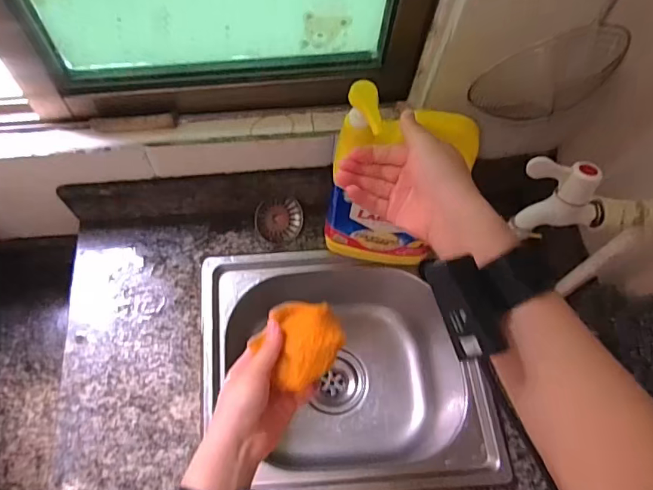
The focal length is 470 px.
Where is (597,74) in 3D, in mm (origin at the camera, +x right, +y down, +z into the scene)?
(267, -169, 498)

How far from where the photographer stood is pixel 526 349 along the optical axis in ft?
1.075

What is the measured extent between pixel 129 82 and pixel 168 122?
2.74 inches

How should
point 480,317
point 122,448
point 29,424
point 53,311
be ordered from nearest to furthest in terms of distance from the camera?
point 480,317 → point 122,448 → point 29,424 → point 53,311

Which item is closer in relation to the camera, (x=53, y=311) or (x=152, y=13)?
(x=152, y=13)

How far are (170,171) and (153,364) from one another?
0.270 m

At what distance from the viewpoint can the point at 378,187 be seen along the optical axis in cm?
43.7

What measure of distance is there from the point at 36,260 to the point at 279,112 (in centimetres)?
51.1

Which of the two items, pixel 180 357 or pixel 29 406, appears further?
pixel 29 406

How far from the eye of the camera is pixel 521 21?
0.492 metres

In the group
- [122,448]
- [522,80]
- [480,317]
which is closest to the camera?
[480,317]

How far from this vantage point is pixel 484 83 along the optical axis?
0.526 meters

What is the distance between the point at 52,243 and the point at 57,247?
0.033 feet

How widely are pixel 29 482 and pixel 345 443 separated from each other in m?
0.496

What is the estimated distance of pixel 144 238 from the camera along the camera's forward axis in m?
0.702

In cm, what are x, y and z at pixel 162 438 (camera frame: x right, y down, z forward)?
(-21.3, 25.1, 57.8)

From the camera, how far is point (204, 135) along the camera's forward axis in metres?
0.614

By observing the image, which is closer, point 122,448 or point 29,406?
point 122,448

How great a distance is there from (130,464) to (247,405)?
0.286 metres

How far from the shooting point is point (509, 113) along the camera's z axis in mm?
546

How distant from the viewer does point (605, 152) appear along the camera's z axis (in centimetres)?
60.8

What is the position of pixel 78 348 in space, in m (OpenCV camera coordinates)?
(-0.349, 0.145, 0.619)

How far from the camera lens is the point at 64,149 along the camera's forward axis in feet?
1.927
